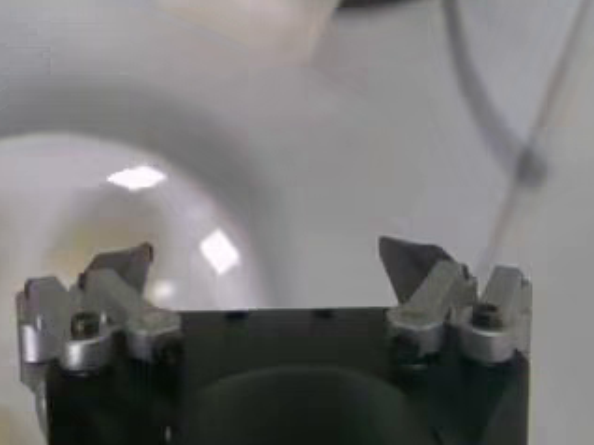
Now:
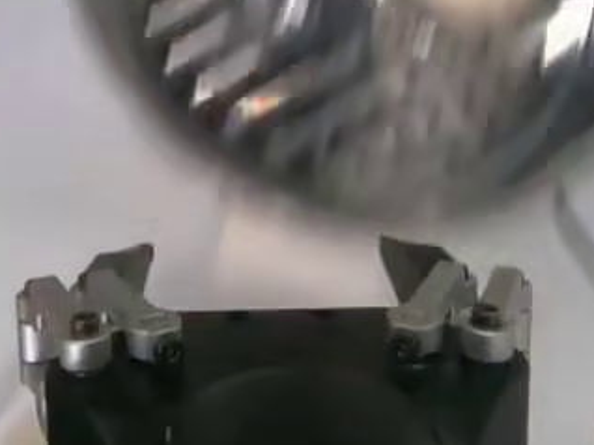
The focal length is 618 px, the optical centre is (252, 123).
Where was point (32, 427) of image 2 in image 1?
out of view
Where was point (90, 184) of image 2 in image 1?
out of view
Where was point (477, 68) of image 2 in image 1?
out of view
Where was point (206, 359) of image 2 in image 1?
on the gripper
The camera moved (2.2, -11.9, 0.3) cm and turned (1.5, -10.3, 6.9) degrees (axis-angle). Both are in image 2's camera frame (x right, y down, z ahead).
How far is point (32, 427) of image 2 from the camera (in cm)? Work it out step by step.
In image 1: out of view, so can't triangulate
Estimated depth ≈ 44.7 cm
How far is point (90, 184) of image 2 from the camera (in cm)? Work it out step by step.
In image 1: out of view, so can't triangulate
Estimated depth ≈ 47.9 cm
